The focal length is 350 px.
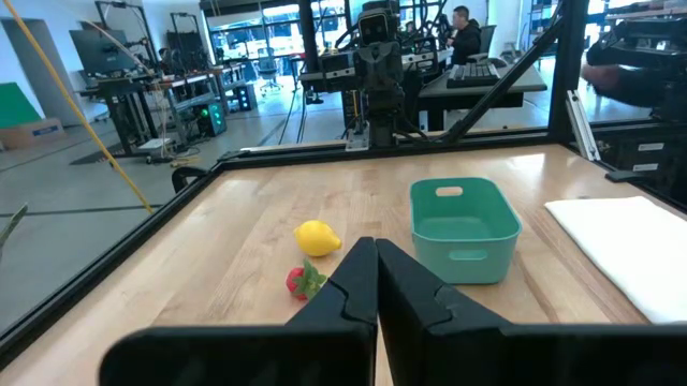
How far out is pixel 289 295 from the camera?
0.364 m

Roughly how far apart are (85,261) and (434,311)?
2.740m

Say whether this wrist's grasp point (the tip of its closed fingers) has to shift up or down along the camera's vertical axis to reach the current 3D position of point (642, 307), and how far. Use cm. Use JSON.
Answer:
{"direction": "down", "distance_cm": 7.2}

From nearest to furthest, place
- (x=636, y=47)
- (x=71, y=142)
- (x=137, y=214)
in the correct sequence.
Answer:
(x=636, y=47) < (x=137, y=214) < (x=71, y=142)

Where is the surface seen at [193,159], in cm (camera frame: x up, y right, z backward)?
(40.6, -166.4, -378.2)

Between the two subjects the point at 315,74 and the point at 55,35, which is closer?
the point at 315,74

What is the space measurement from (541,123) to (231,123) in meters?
4.827

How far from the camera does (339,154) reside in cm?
75.4

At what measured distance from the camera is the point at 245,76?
4.750 meters

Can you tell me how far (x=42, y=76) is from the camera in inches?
200.51

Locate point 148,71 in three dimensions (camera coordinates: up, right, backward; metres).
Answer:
(1.370, -2.161, -3.769)

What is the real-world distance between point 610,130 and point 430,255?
0.604m

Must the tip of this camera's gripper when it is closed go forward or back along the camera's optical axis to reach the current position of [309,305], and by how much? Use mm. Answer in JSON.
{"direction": "back", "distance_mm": 43}

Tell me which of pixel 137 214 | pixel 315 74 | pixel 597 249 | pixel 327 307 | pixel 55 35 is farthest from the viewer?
pixel 55 35

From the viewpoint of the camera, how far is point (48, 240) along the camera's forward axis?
2.507 meters

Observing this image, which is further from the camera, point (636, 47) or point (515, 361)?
point (636, 47)

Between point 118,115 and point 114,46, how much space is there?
0.828 m

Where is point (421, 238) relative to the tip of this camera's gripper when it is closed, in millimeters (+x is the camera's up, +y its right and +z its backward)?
(-21, 61, -219)

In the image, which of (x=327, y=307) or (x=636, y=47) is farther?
(x=636, y=47)

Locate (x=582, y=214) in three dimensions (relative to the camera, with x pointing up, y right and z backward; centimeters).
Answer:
(-2.3, 29.3, -42.8)

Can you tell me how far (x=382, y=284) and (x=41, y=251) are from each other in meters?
3.145

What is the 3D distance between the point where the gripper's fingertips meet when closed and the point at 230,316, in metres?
0.282

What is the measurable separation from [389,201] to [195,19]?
4878 millimetres

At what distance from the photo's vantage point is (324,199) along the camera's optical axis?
581mm

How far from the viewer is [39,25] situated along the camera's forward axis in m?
4.304

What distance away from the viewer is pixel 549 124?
0.705 metres

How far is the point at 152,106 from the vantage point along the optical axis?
448.7 cm
